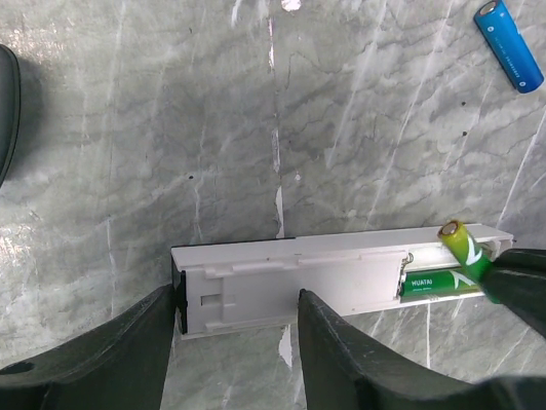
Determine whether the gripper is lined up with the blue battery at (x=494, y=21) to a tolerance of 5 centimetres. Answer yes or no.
No.
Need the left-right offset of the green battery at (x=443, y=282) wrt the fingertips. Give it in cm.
right 8.9
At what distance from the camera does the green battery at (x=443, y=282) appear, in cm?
17.4
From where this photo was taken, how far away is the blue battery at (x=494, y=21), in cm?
15.7
